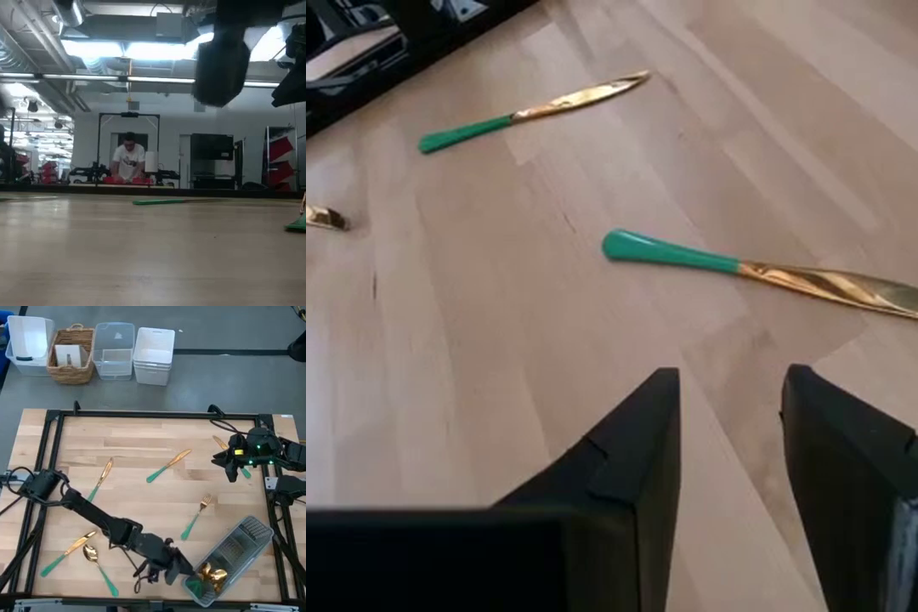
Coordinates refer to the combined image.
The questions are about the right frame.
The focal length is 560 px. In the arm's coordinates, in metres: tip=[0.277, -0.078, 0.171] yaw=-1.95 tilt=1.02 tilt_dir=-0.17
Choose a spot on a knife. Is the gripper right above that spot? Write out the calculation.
Knife: at (791, 276)
Where the gripper would land: (829, 567)
Offset right in the image ≈ 0.004 m
Offset up in the image ≈ 0.152 m
Image right, in the arm's axes = (cos(yaw), sin(yaw)) = (cos(-1.95), sin(-1.95)) = (-0.370, -0.929)
Image up, in the arm's axes = (-sin(yaw), cos(yaw)) = (0.929, -0.370)
Move = offset right * image right + offset up * image up = 0.004 * (-0.370, -0.929) + 0.152 * (0.929, -0.370) = (0.140, -0.060) m
New position = tip + move = (0.277, -0.078) + (0.140, -0.060) = (0.417, -0.138) m
Distance to move = sqrt(0.140^2 + (-0.060)^2) = 0.152 m
Lined up (within 0.02 m)? 0.152 >= 0.02, so no
